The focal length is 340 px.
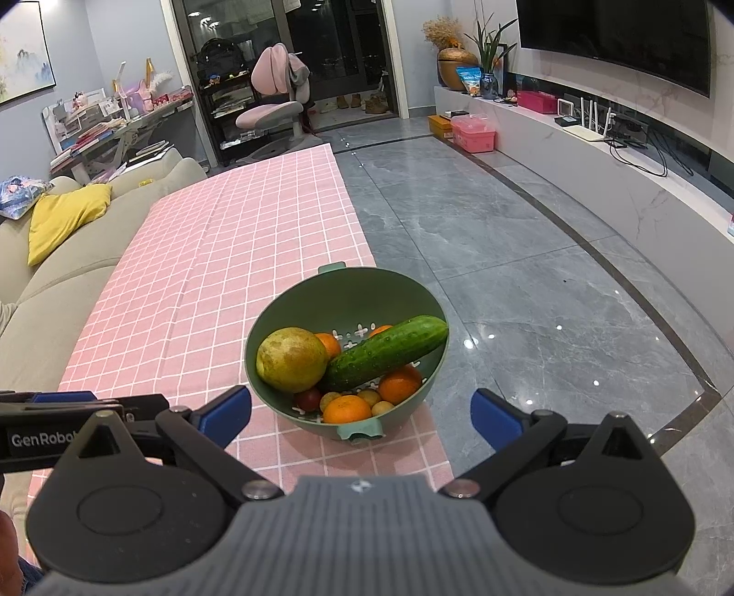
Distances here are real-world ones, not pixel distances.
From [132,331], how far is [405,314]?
46.9cm

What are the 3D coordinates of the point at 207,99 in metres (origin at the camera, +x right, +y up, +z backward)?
(-1.268, 1.702, -2.213)

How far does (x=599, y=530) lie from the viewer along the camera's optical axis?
0.123ft

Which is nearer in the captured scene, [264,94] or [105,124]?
[105,124]

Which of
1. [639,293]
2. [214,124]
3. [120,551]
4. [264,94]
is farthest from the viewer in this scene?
[214,124]

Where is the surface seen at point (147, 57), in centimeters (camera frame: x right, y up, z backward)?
(-174.6, 203.7, -180.2)

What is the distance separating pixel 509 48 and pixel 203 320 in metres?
2.306

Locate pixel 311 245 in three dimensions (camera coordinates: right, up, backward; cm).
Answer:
(-8.9, 10.8, -58.9)

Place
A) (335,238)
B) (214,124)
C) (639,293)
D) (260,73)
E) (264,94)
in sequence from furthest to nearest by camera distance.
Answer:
1. (214,124)
2. (264,94)
3. (260,73)
4. (639,293)
5. (335,238)

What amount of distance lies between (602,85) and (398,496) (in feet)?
6.062

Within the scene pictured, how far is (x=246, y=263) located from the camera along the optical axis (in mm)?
587

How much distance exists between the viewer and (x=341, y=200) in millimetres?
708

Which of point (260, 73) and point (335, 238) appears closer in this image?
point (335, 238)

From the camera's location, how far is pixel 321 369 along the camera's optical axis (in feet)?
1.088

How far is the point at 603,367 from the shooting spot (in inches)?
29.00

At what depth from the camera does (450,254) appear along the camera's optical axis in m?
1.177

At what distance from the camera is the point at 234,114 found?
7.623 ft

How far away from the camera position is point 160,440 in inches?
2.96

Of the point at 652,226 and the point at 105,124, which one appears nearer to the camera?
the point at 652,226

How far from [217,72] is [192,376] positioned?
2.648m

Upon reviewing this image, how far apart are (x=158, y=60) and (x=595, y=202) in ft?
10.381

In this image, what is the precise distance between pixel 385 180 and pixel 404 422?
1606 mm

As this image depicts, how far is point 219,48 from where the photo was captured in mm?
1941
